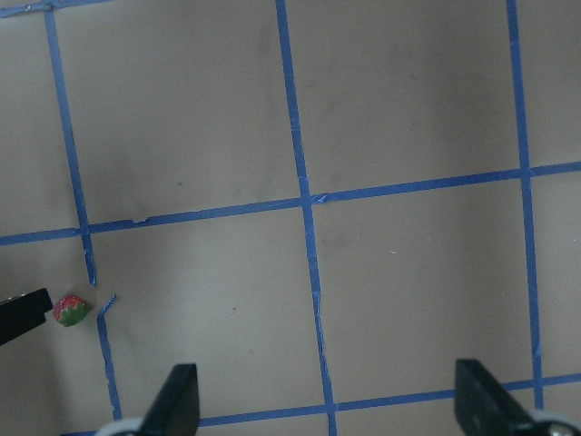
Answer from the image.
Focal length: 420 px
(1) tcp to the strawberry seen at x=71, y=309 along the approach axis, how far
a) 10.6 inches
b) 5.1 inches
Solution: a) 10.6 inches
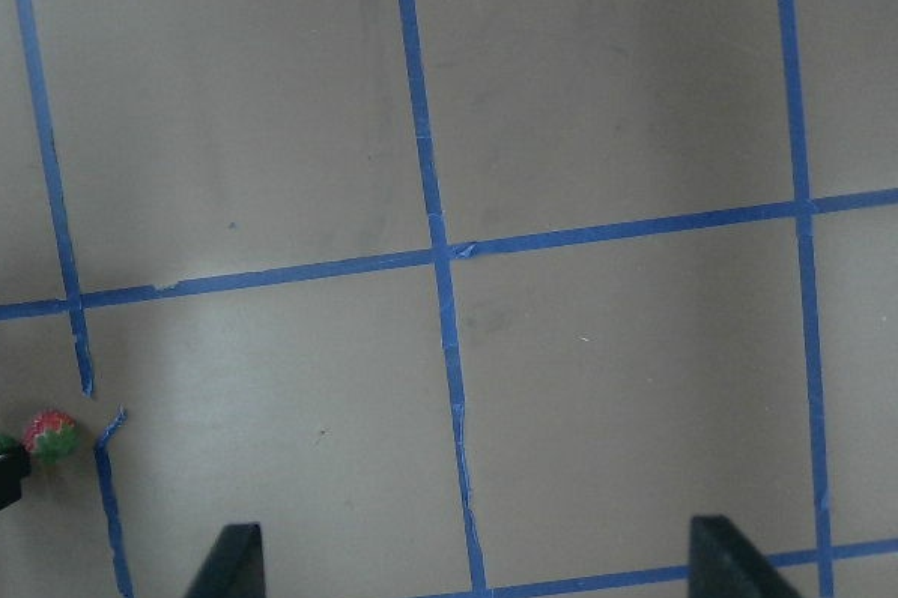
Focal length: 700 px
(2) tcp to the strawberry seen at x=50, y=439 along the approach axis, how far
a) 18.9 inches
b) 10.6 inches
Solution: b) 10.6 inches
